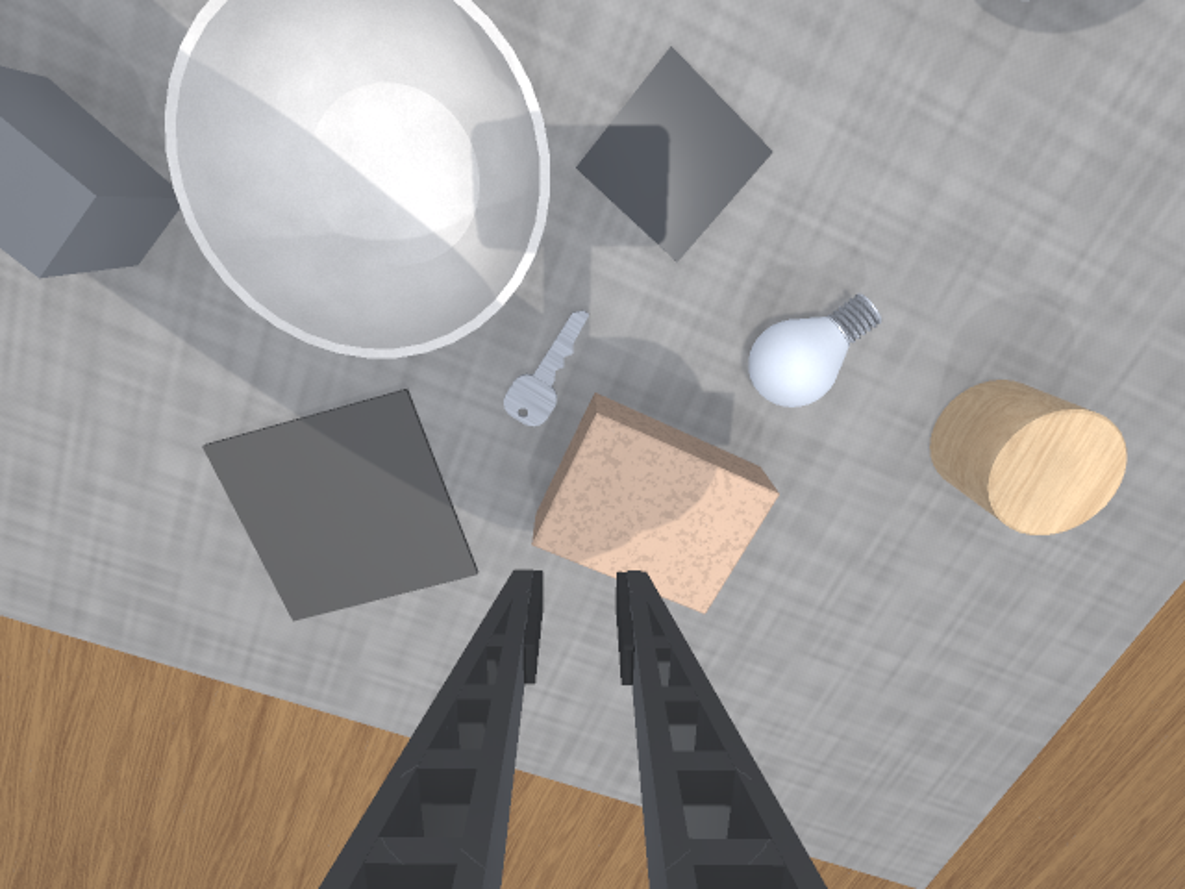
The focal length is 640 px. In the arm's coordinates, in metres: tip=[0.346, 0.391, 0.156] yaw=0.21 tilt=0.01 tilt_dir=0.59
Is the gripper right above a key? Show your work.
Key: pixel (541, 382)
Spot straight below the gripper: (578, 384)
Gap right in the picture ≈ -0.014 m
Gap up in the picture ≈ 0.001 m
Picture right, in the arm's axes = (cos(yaw), sin(yaw)) = (cos(0.21), sin(0.21)) = (0.978, 0.208)
Picture up, in the arm's axes = (-sin(yaw), cos(yaw)) = (-0.208, 0.978)
Move = gap right · picture right + gap up · picture up = -0.014 · (0.978, 0.208) + 0.001 · (-0.208, 0.978) = (-0.014, -0.002) m
Goal = tip + move = (0.346, 0.391) + (-0.014, -0.002) = (0.332, 0.389) m
Distance to move = √((-0.014)² + (-0.002)²) = 0.014 m
Lined up (within 0.02 m)? 0.014 < 0.02, so yes
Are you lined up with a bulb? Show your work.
Bulb: pixel (808, 352)
Spot straight below the gripper: (578, 384)
Gap right in the picture ≈ 0.078 m
Gap up in the picture ≈ 0.020 m
Picture right, in the arm's axes = (cos(yaw), sin(yaw)) = (cos(0.21), sin(0.21)) = (0.978, 0.208)
Picture up, in the arm's axes = (-sin(yaw), cos(yaw)) = (-0.208, 0.978)
Move = gap right · picture right + gap up · picture up = 0.078 · (0.978, 0.208) + 0.020 · (-0.208, 0.978) = (0.072, 0.036) m
Goal = tip + move = (0.346, 0.391) + (0.072, 0.036) = (0.418, 0.427) m
Distance to move = √(0.072² + 0.036²) = 0.080 m
Lined up (within 0.02 m)? 0.080 ≥ 0.02, so no
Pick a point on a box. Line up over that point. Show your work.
Box: pixel (652, 504)
Spot straight below the gripper: (578, 384)
Gap right in the picture ≈ 0.029 m
Gap up in the picture ≈ -0.039 m
Picture right, in the arm's axes = (cos(yaw), sin(yaw)) = (cos(0.21), sin(0.21)) = (0.978, 0.208)
Picture up, in the arm's axes = (-sin(yaw), cos(yaw)) = (-0.208, 0.978)
Move = gap right · picture right + gap up · picture up = 0.029 · (0.978, 0.208) + (-0.039) · (-0.208, 0.978) = (0.036, -0.032) m
Goal = tip + move = (0.346, 0.391) + (0.036, -0.032) = (0.382, 0.359) m
Distance to move = √(0.036² + (-0.032)²) = 0.048 m
Lined up to begin with (within 0.02 m)? 0.048 ≥ 0.02, so no
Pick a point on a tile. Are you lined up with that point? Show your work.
Tile: pixel (674, 156)
Spot straight below the gripper: (578, 384)
Gap right in the picture ≈ 0.032 m
Gap up in the picture ≈ 0.082 m
Picture right, in the arm's axes = (cos(yaw), sin(yaw)) = (cos(0.21), sin(0.21)) = (0.978, 0.208)
Picture up, in the arm's axes = (-sin(yaw), cos(yaw)) = (-0.208, 0.978)
Move = gap right · picture right + gap up · picture up = 0.032 · (0.978, 0.208) + 0.082 · (-0.208, 0.978) = (0.014, 0.087) m
Goal = tip + move = (0.346, 0.391) + (0.014, 0.087) = (0.360, 0.478) m
Distance to move = √(0.014² + 0.087²) = 0.088 m
Lined up (within 0.02 m)? 0.088 ≥ 0.02, so no
